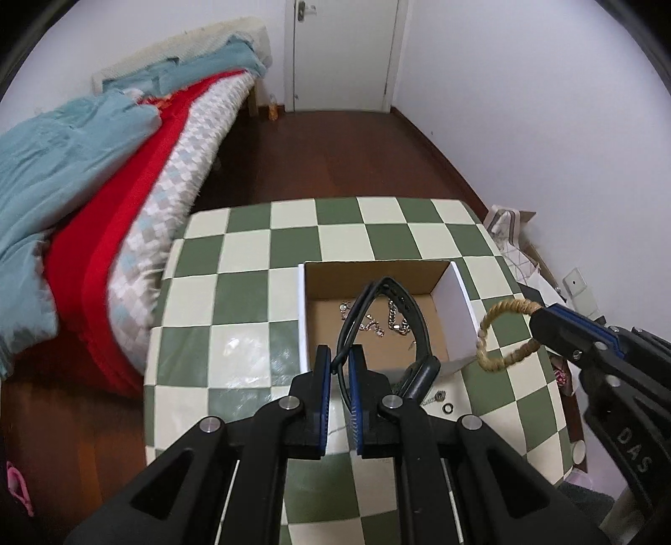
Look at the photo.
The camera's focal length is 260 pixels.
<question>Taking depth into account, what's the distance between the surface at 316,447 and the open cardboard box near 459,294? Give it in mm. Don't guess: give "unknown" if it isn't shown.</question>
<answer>255 mm</answer>
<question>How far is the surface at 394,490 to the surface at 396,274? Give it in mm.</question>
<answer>252 mm</answer>
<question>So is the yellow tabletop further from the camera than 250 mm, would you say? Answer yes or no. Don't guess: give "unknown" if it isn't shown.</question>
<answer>unknown</answer>
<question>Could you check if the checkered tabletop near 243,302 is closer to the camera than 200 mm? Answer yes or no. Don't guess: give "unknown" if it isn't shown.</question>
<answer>No</answer>
